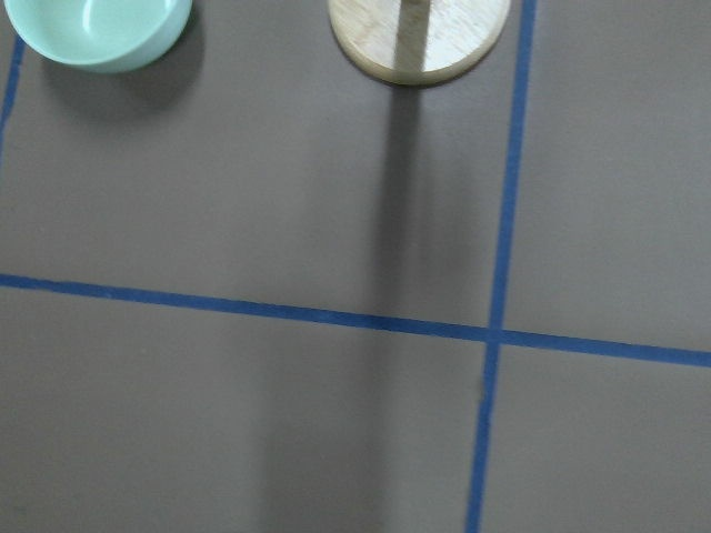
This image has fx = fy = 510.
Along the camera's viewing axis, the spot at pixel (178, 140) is 39.6 centimeters out.
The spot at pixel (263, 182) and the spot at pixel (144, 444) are 21.5 centimeters apart.
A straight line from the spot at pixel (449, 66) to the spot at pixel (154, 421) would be 33.8 centimeters long.
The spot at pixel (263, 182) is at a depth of 38.7 centimeters.
